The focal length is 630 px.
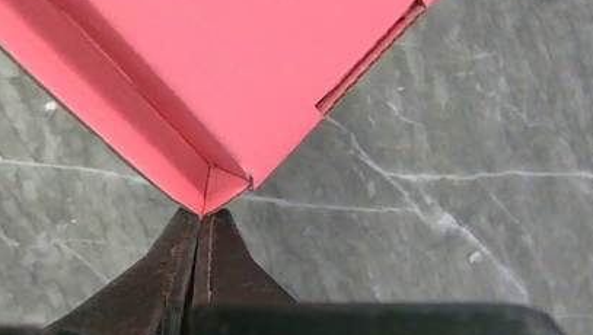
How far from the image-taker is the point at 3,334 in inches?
1.27

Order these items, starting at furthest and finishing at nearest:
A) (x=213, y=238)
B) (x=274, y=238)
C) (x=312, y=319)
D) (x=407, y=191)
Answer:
1. (x=407, y=191)
2. (x=274, y=238)
3. (x=213, y=238)
4. (x=312, y=319)

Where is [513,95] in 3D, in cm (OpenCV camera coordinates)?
(13.7, -4.7, 41.9)

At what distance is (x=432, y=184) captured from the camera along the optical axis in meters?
0.39

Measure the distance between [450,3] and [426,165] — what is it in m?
0.10

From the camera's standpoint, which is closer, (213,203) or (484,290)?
(213,203)

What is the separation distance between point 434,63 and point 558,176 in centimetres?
12.1

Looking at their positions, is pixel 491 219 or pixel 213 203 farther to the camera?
pixel 491 219

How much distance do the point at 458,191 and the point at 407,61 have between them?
86 mm

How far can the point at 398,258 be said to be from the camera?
0.38 meters

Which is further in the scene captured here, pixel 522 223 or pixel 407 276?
pixel 522 223

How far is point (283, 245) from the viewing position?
0.35 metres

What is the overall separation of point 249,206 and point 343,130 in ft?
0.23

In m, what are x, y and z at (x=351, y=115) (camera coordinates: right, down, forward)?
(0.031, -0.030, 0.366)

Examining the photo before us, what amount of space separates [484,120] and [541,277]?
0.11m

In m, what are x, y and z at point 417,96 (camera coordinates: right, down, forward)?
(0.071, -0.043, 0.386)

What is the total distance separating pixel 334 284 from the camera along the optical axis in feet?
1.19

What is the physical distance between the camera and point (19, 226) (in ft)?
0.94

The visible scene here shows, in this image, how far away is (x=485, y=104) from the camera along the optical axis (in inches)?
16.11

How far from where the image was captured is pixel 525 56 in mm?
423

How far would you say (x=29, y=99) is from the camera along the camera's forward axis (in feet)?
0.94

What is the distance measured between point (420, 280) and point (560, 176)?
127 mm

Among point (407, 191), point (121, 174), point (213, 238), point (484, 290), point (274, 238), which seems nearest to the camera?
point (213, 238)
